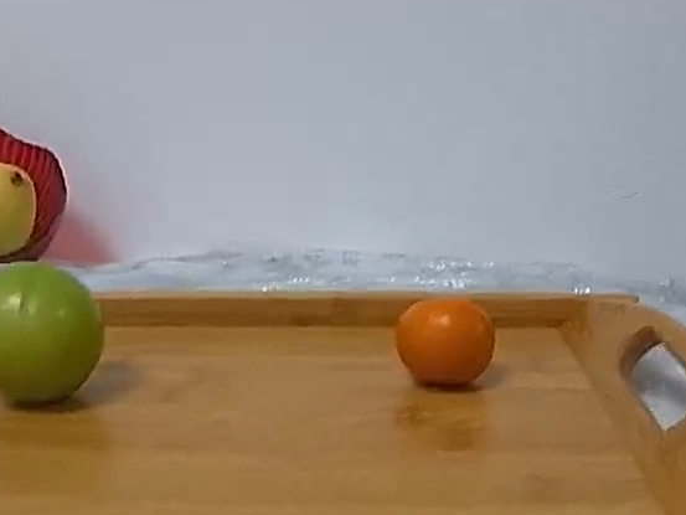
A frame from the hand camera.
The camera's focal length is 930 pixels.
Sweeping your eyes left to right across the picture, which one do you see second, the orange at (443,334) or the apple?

the orange

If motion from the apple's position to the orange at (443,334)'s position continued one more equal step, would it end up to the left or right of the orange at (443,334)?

right

